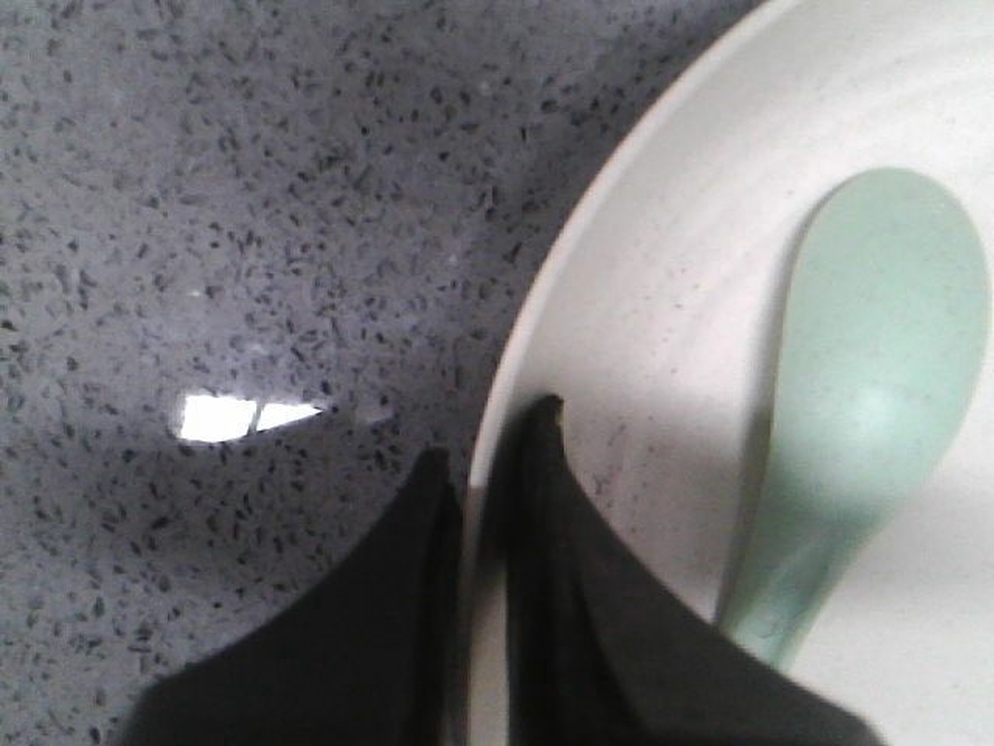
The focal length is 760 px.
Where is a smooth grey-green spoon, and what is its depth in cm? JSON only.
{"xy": [889, 296], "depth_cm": 14.2}
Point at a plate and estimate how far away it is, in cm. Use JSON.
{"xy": [646, 325], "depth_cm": 14.0}
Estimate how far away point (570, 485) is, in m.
0.105
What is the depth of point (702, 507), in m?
0.148
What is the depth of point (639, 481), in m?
0.146
